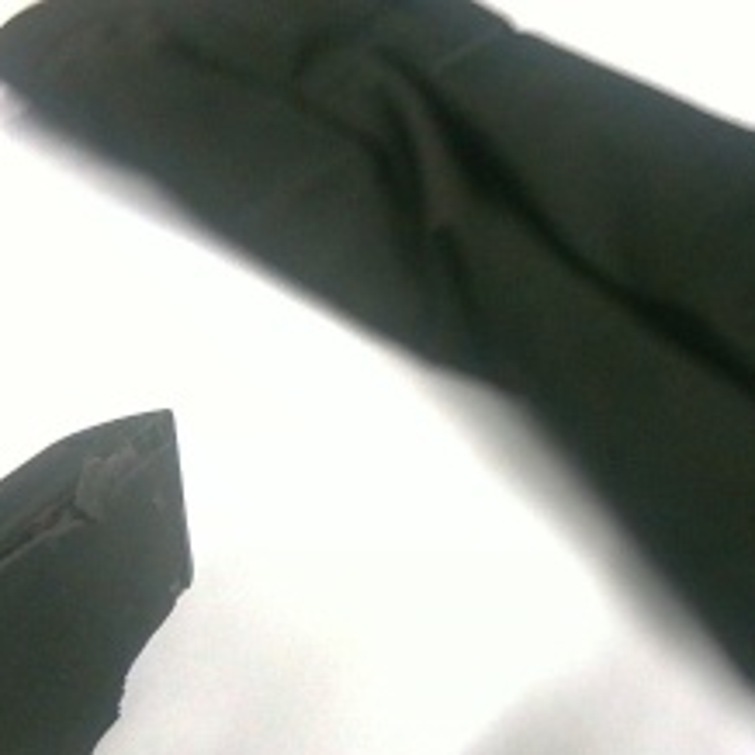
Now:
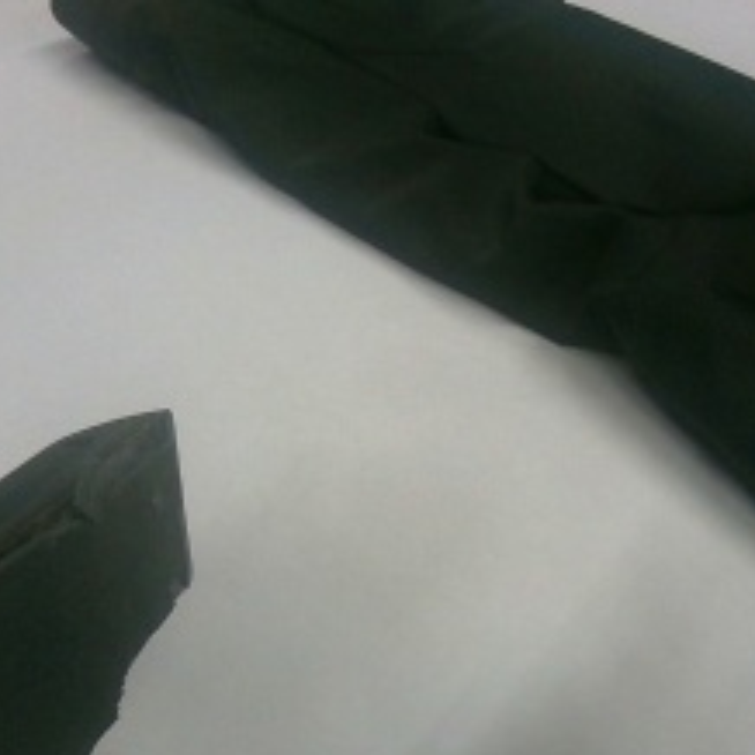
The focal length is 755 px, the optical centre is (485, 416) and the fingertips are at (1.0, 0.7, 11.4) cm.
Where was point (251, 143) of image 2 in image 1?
[200, 197]
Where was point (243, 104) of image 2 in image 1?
[188, 157]
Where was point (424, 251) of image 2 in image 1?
[375, 304]
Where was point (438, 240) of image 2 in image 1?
[387, 293]
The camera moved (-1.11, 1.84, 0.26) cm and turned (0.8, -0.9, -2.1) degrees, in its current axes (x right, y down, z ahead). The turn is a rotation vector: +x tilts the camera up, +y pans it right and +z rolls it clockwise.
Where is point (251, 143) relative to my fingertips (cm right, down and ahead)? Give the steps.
Match in image 1: (200, 197)
Lens distortion: small
Corrected for the turn = (200, 197) rotated by (-0.8, 0.9, 2.1) degrees = (223, 200)
Shift in y = 200 - 143 = 57 px
Pixels from centre = 200 - 416 = -216 px
Depth = (focal length × move down - pixels from centre × move ahead) / shift = (755 × 1.84 - (-216) × 0.26) / 57 = (1389.2 - (-56.16)) / 57 = 1445.36 / 57 = 25.4 cm
Right of the camera = (x - centre x) × depth / focal length = (251 - 485) × 25.4 / 755 = -7.9 cm
Down from the camera = (y - centre y) × depth / focal length = (143 - 416) × 25.4 / 755 = -9.2 cm
From the fingertips = (right, down, depth) - fingertips = (-7.9, -9.2, 25.4) - (1.0, 0.7, 11.4) = (-8.9, -9.9, 14.0) cm
Between the fingers? no
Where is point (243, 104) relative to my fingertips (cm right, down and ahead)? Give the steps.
Match in image 1: (188, 157)
Lens distortion: small
Corrected for the turn = (188, 157) rotated by (-0.8, 0.9, 2.1) degrees = (212, 160)
Shift in y = 160 - 104 = 56 px
Pixels from centre = 160 - 416 = -256 px
Depth = (focal length × move down - pixels from centre × move ahead) / shift = (755 × 1.84 - (-256) × 0.26) / 56 = (1389.2 - (-66.56)) / 56 = 1455.76 / 56 = 26.0 cm
Right of the camera = (x - centre x) × depth / focal length = (243 - 485) × 26.0 / 755 = -8.3 cm
Down from the camera = (y - centre y) × depth / focal length = (104 - 416) × 26.0 / 755 = -10.7 cm
From the fingertips = (right, down, depth) - fingertips = (-8.3, -10.7, 26.0) - (1.0, 0.7, 11.4) = (-9.3, -11.4, 14.6) cm
Between the fingers? no
